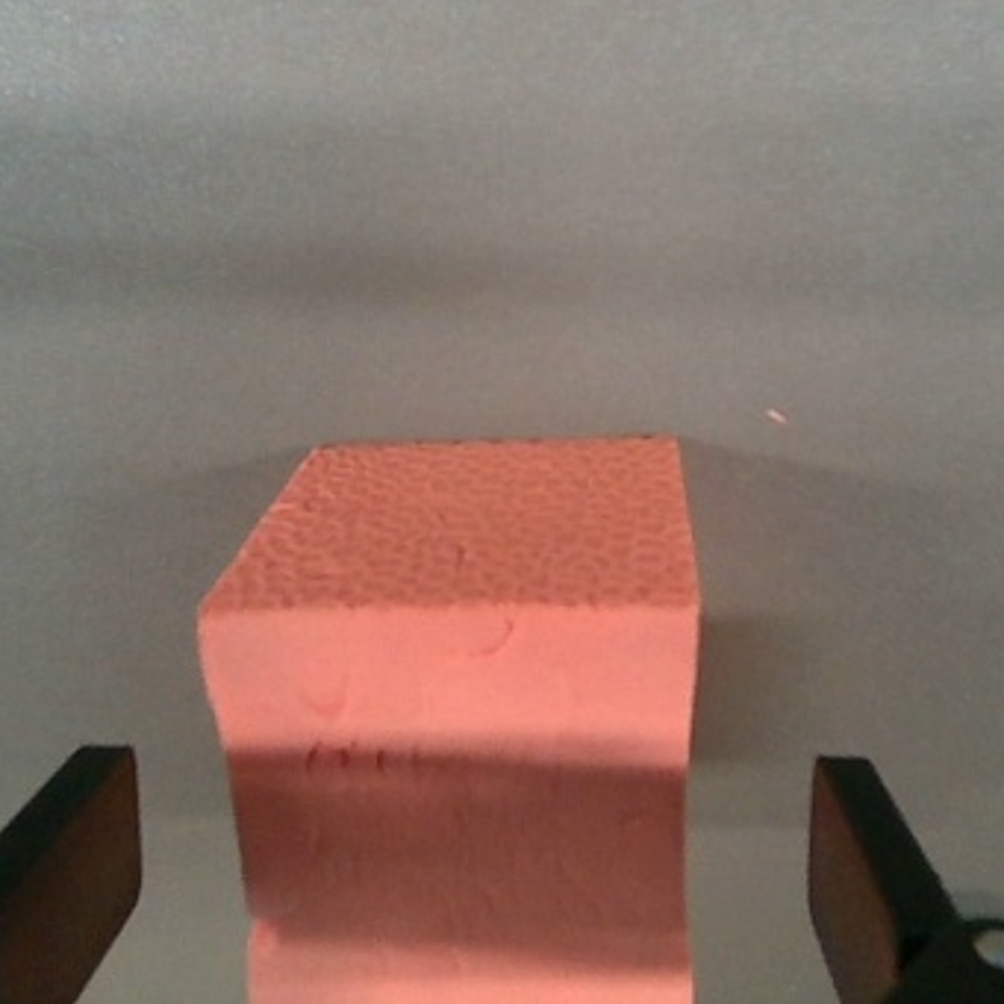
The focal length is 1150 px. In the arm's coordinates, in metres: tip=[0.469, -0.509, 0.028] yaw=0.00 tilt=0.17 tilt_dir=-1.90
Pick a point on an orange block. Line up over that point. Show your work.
Orange block: at (454, 734)
Spot straight below the gripper: (476, 820)
Offset right in the picture ≈ 0.001 m
Offset up in the picture ≈ 0.029 m
Picture right, in the arm's axes = (cos(yaw), sin(yaw)) = (cos(0.00), sin(0.00)) = (1.000, 0.000)
Picture up, in the arm's axes = (-sin(yaw), cos(yaw)) = (0.000, 1.000)
Move = offset right × picture right + offset up × picture up = 0.001 × (1.000, 0.000) + 0.029 × (0.000, 1.000) = (0.001, 0.029) m
New position = tip + move = (0.469, -0.509) + (0.001, 0.029) = (0.470, -0.480) m
Distance to move = √(0.001² + 0.029²) = 0.029 m
Lined up before moving (within 0.02 m)? 0.029 ≥ 0.02, so no
